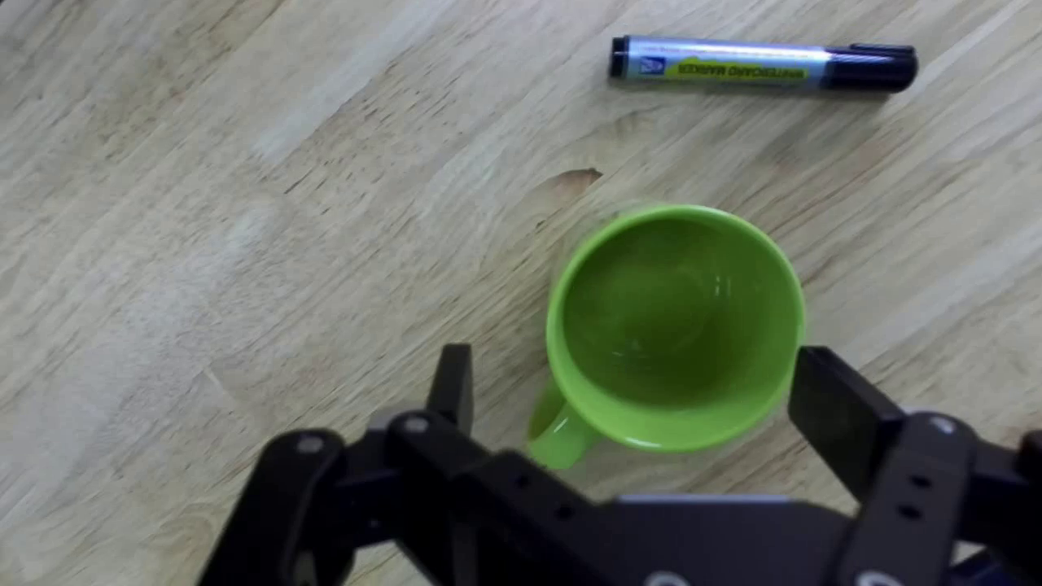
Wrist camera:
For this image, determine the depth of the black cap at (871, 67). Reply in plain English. The black cap at (871, 67) sits 25.0 centimeters from the camera.
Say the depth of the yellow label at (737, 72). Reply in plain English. The estimated depth of the yellow label at (737, 72) from the camera is 25.6 centimeters.
